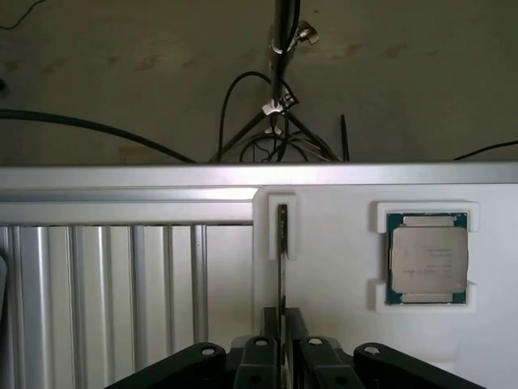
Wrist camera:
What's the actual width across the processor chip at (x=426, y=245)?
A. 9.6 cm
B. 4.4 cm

B.

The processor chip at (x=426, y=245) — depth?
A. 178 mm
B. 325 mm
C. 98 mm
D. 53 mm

A.

